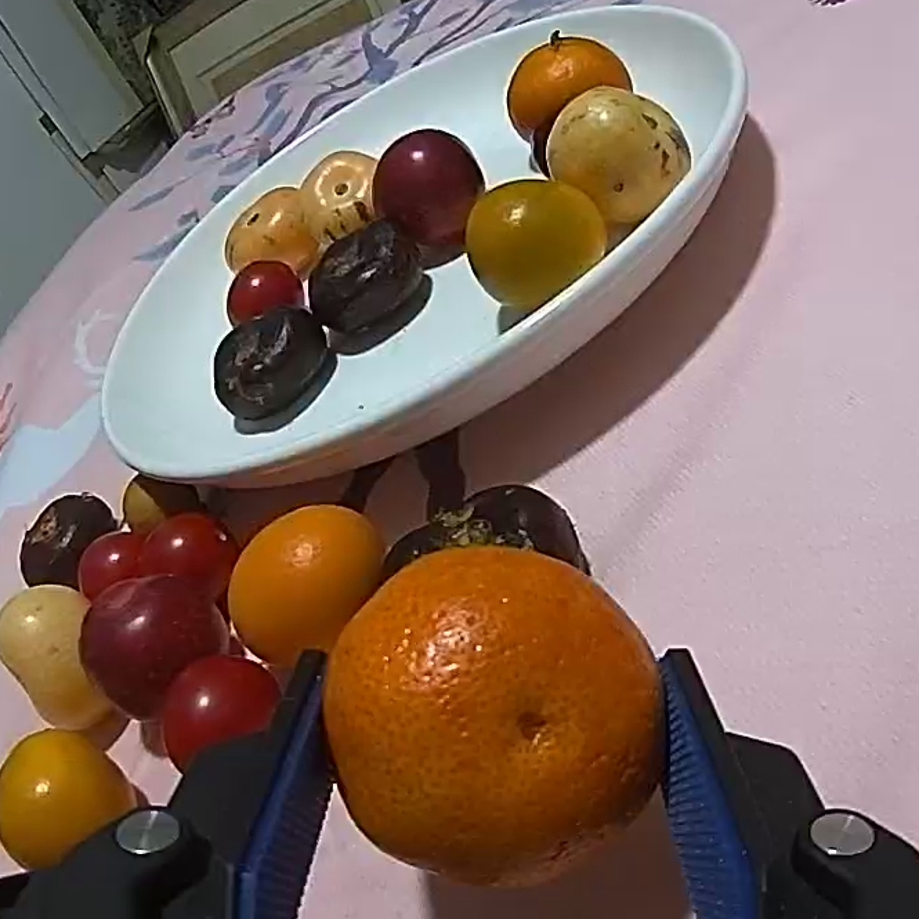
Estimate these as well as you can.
1. Which way, right or left, is the correct direction to pan the camera to centre the white plate at (174, 322)?
left
2. The white plate at (174, 322) should sit in the middle of the final image. Adding canvas is not allowed, only trimming: which side, right or left?
right
